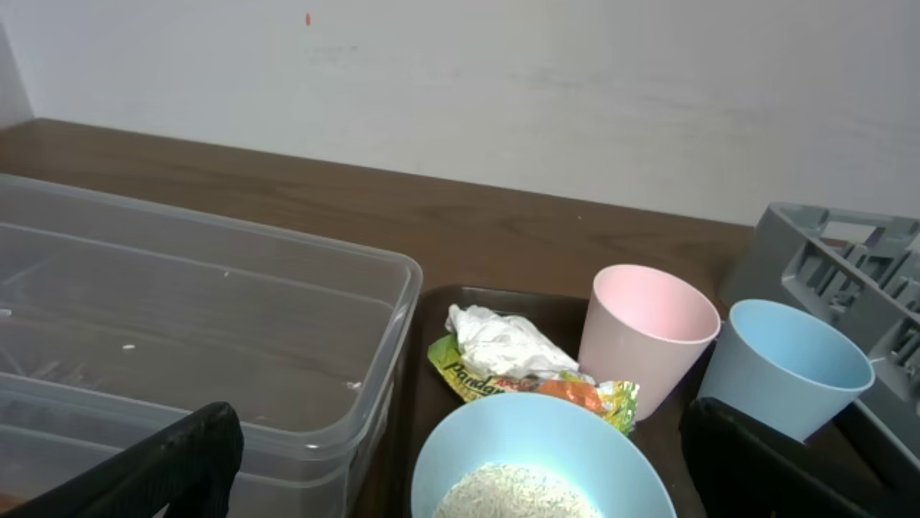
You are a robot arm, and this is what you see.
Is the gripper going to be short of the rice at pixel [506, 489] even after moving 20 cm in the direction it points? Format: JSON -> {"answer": false}
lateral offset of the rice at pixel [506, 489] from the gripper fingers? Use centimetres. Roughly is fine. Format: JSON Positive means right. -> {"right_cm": 2}
